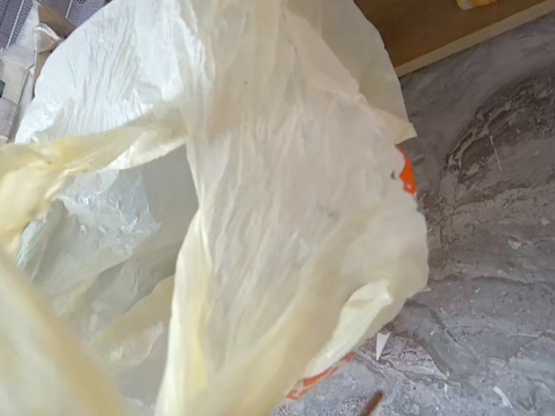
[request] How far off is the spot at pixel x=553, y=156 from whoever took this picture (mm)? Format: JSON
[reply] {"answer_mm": 321}
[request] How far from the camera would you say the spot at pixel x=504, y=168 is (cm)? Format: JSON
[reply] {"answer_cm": 33.9}
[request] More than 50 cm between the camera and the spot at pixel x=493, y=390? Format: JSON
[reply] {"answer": false}
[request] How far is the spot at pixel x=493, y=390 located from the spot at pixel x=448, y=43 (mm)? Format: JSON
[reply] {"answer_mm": 231}
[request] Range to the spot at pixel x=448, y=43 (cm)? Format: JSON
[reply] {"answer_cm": 38.1}
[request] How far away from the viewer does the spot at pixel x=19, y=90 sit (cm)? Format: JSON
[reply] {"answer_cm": 51.9}
